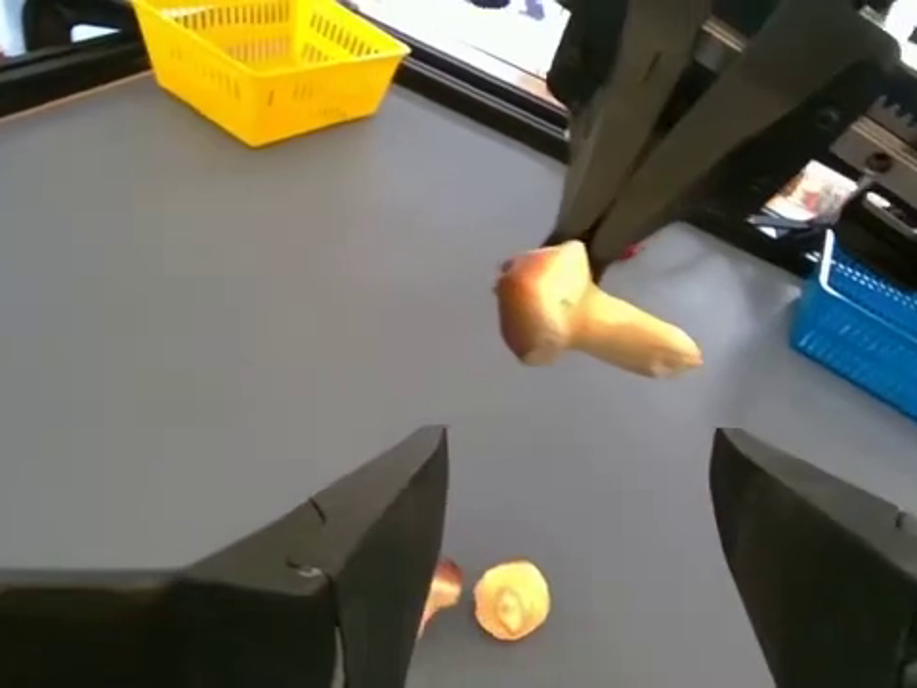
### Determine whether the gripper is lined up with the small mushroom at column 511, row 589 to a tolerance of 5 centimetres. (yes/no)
no

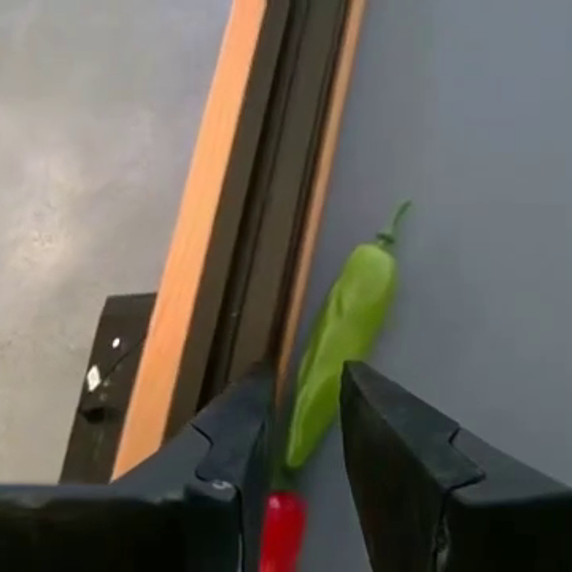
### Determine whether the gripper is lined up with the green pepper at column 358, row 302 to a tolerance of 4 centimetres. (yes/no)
yes

